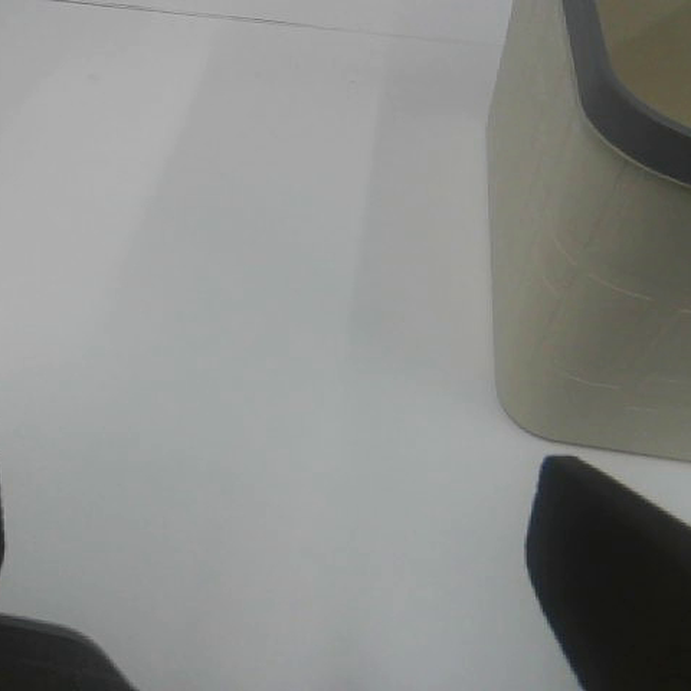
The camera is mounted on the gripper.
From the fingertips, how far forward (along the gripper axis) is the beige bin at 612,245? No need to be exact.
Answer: 18 cm
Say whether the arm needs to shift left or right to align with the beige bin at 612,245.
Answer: right
